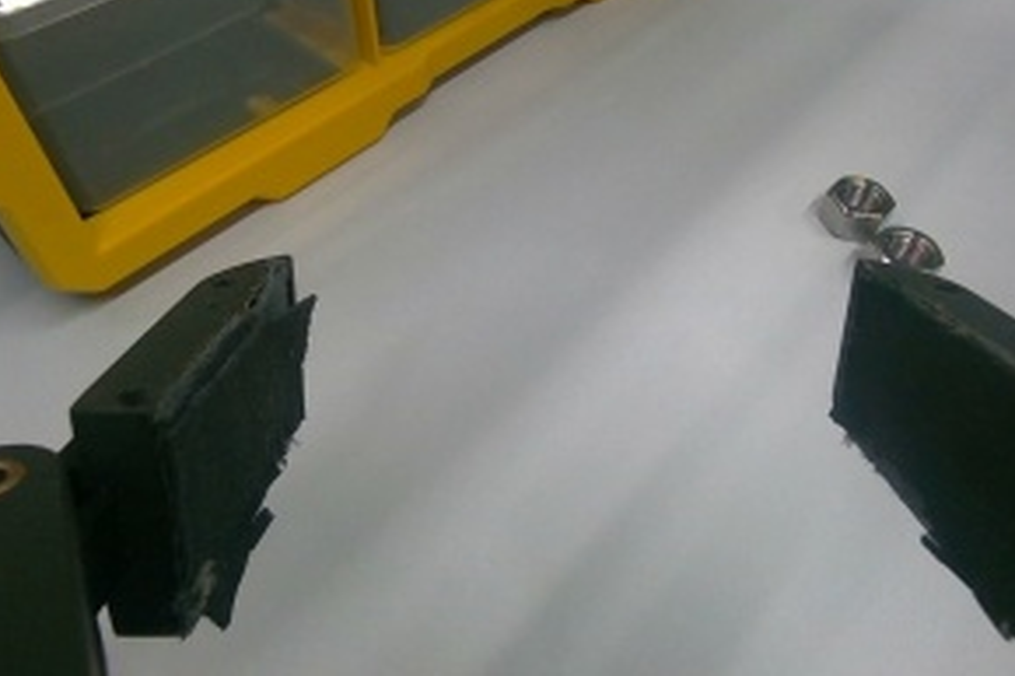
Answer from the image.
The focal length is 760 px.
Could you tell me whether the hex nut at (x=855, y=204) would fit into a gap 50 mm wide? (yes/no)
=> yes
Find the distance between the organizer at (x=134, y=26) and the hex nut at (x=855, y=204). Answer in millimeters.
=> Straight line: 238 mm.
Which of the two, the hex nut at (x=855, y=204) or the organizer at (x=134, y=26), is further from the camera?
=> My answer is the hex nut.
